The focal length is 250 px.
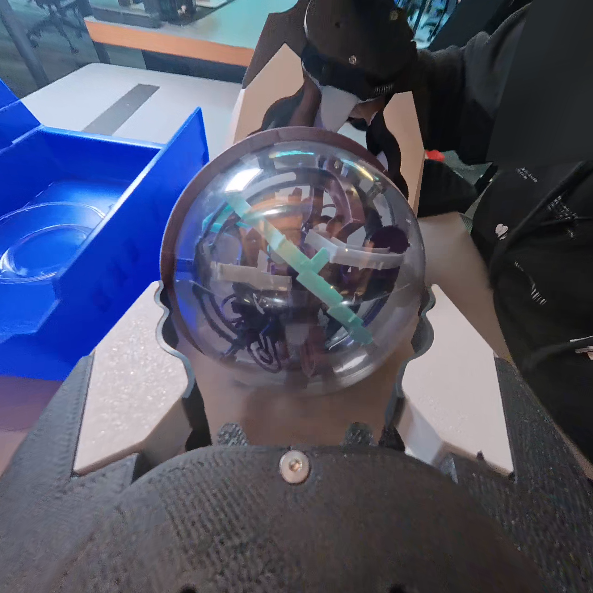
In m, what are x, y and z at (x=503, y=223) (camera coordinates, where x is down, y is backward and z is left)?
(-0.083, -0.284, -0.236)

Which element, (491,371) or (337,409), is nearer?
(491,371)

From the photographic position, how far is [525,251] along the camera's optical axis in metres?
0.25

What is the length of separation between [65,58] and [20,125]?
376.5cm

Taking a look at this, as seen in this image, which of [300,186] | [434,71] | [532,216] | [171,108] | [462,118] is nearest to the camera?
[300,186]

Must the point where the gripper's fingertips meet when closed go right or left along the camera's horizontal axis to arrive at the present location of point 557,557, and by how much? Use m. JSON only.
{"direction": "right", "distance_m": 0.045}

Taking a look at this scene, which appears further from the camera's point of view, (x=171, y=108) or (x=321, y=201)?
(x=171, y=108)

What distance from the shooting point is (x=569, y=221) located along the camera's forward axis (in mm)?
221

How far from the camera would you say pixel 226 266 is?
4.65 inches

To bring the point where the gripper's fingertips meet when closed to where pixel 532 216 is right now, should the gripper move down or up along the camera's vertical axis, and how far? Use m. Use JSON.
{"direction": "up", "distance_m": 0.063}

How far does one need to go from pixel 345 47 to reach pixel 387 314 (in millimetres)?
174

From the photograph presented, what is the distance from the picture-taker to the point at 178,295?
0.417 feet

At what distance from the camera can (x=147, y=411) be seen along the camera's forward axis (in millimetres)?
64

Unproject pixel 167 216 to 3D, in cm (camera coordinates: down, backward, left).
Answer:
(-7.8, -24.1, 12.4)

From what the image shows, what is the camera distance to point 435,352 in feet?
0.27

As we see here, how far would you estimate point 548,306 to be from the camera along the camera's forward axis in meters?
0.23

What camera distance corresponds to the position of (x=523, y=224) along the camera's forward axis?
0.810 feet

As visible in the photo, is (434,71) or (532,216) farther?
(434,71)

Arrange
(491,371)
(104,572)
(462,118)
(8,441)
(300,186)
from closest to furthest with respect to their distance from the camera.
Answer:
1. (104,572)
2. (491,371)
3. (300,186)
4. (8,441)
5. (462,118)

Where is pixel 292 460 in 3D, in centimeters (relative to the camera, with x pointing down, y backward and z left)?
(3.4, -5.2, 0.1)

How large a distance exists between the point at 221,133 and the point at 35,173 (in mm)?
277

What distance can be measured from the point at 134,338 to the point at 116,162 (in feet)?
1.14

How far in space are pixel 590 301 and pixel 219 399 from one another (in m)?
0.30

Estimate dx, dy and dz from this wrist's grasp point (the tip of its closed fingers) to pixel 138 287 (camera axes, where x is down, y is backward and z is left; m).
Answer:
(0.007, -0.057, 0.134)

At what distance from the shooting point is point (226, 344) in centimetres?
12.8

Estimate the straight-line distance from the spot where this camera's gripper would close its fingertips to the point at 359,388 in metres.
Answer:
0.12

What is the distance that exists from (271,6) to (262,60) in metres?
1.32
